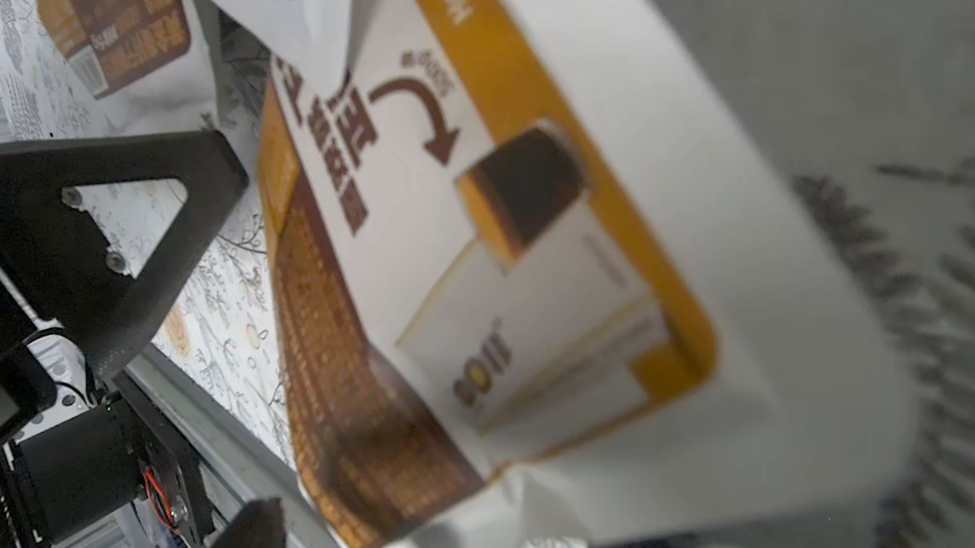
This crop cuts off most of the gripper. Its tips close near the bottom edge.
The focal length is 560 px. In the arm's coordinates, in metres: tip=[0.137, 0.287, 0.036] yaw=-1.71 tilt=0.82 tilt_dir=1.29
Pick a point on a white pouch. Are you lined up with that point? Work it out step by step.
White pouch: pixel (584, 341)
Spot straight below the gripper: (439, 529)
Offset right in the image ~ 0.028 m
Offset up in the image ~ 0.051 m
Image right, in the arm's axes = (cos(yaw), sin(yaw)) = (cos(-1.71), sin(-1.71)) = (-0.139, -0.990)
Image up, in the arm's axes = (-sin(yaw), cos(yaw)) = (0.990, -0.139)
Move = offset right * image right + offset up * image up = 0.028 * (-0.139, -0.990) + 0.051 * (0.990, -0.139) = (0.047, -0.035) m
New position = tip + move = (0.137, 0.287) + (0.047, -0.035) = (0.184, 0.252) m
Distance to move = sqrt(0.047**2 + (-0.035)**2) = 0.059 m
Lined up (within 0.02 m)? 0.059 >= 0.02, so no
